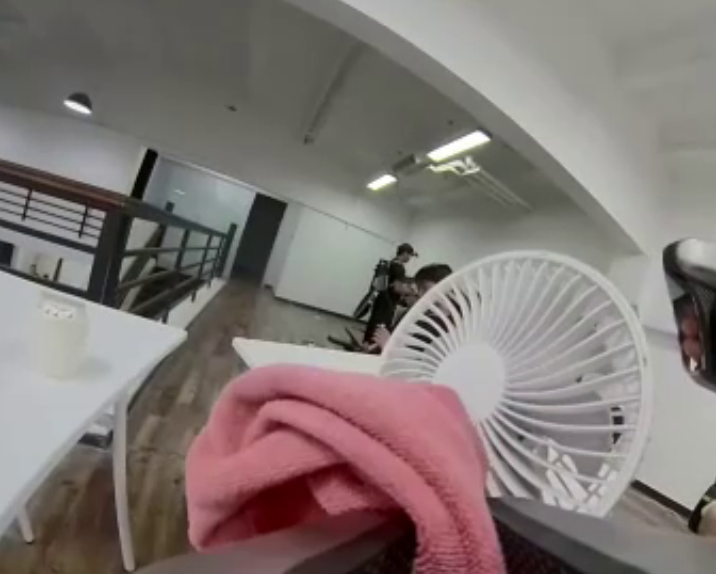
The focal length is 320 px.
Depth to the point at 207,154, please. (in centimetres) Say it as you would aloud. five hundred seventy-two centimetres
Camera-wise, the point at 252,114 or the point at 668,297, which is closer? the point at 668,297
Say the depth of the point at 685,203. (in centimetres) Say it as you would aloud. one hundred ninety-one centimetres
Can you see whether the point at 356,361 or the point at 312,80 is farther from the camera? the point at 312,80
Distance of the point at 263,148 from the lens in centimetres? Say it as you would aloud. five hundred ninety-eight centimetres
